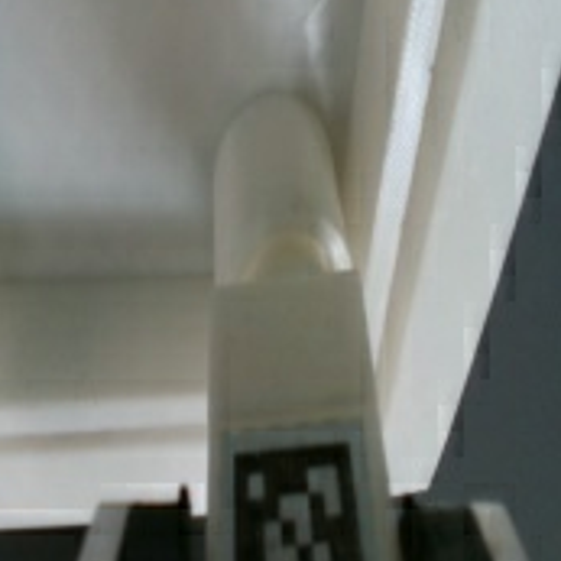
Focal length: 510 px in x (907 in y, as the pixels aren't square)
<question>If I drew a straight line from point x=186, y=95 to point x=526, y=92, how long would it be? Give it in cm. Round it.</question>
<answer>About 8 cm</answer>
<question>From the camera, how far is point x=526, y=92? Give it in cm. Round it.</question>
<answer>About 11 cm</answer>
<question>What distance is point x=426, y=462 from the camera at? Give it in cm. Round it.</question>
<answer>About 16 cm</answer>
<question>Determine the distance from point x=549, y=59 to point x=157, y=293. Give it in cm. Round it.</question>
<answer>About 10 cm</answer>
<question>Say which is more distant from the camera: point x=186, y=95 or point x=549, y=59.</question>
<answer>Point x=186, y=95</answer>
<question>Find the depth of point x=56, y=231. Give it in cm. Round it.</question>
<answer>About 14 cm</answer>
<question>How far back from the lens is point x=157, y=293? Give it in cm. Round it.</question>
<answer>About 15 cm</answer>
<question>Can you measure point x=56, y=231 to point x=257, y=92? Give it in cm. Round it.</question>
<answer>About 6 cm</answer>
